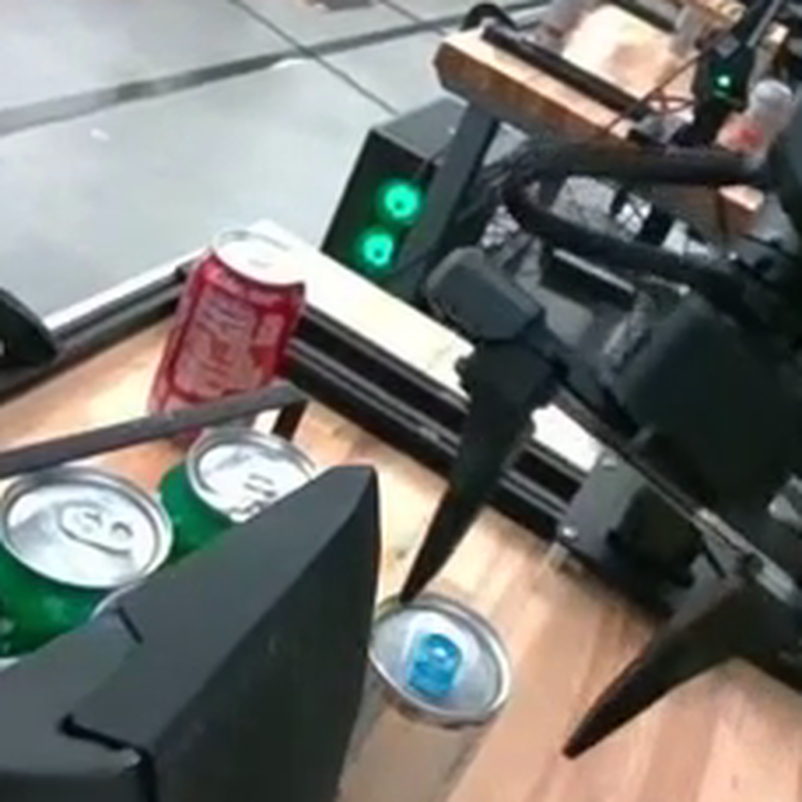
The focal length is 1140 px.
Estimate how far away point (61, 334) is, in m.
0.680
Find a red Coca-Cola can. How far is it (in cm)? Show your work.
Location: (239, 309)
Opposite edges: (178, 313), (284, 349)
Size in the image = sqrt((284 - 178)^2 + (349 - 313)^2) = 112 px
Actual size: about 6.4 cm
Distance = focal length * actual size / size in the image = 1140 * 6.4 / 112 = 65.1 cm
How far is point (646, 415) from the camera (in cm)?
30.8
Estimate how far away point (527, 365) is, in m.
0.352
